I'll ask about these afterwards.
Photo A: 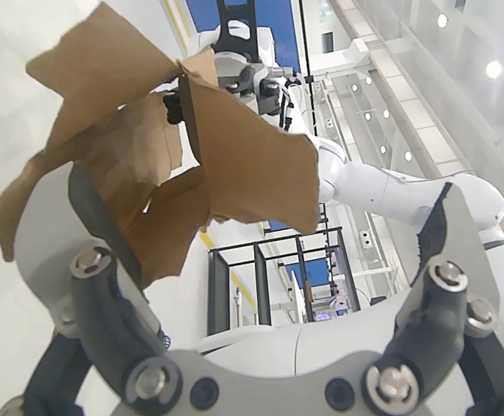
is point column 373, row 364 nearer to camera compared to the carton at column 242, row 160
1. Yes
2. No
1

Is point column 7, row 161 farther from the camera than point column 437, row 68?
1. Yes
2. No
2

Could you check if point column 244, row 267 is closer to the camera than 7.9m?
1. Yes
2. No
1

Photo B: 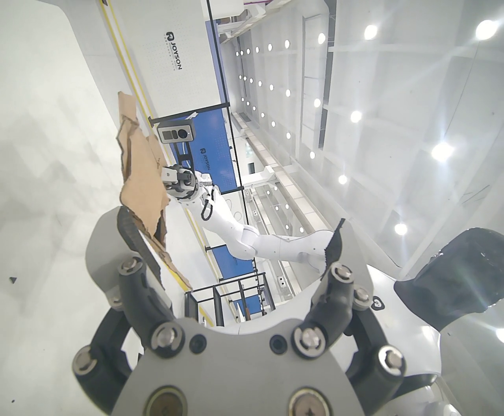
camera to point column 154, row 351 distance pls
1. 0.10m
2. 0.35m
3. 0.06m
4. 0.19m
3

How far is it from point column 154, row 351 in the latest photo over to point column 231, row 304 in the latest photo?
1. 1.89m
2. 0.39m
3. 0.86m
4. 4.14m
4

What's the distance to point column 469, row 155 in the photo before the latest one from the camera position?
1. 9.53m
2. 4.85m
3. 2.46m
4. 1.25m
2

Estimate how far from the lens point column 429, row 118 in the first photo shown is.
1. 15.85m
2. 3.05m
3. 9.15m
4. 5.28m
4

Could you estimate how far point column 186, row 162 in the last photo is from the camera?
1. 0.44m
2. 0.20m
1

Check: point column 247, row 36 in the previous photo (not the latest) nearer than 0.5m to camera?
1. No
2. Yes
2

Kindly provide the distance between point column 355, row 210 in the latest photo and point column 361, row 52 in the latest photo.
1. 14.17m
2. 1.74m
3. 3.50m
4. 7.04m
3

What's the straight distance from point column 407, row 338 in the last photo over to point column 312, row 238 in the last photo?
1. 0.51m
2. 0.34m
2

